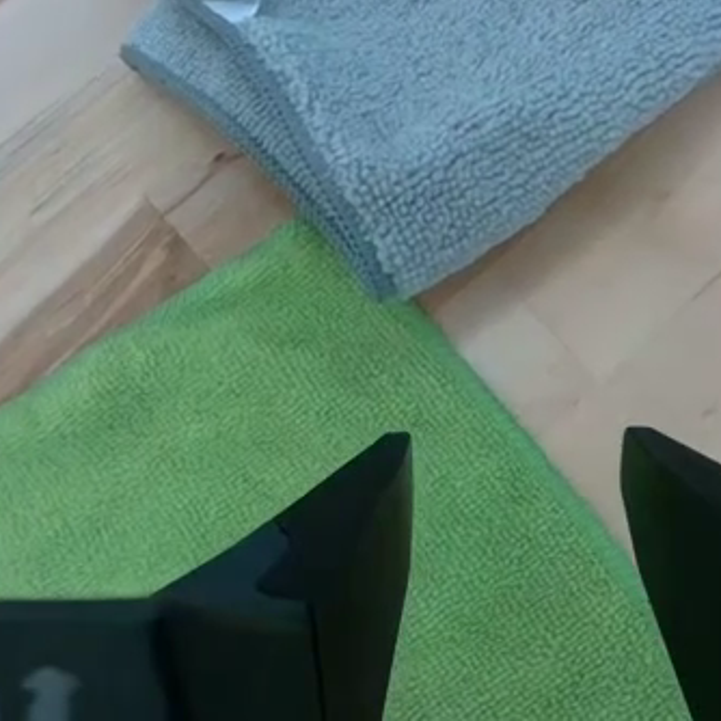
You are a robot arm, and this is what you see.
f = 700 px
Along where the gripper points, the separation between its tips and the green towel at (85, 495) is 6 cm.
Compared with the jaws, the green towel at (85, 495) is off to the left.
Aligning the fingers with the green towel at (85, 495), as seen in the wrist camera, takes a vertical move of 5 cm down.
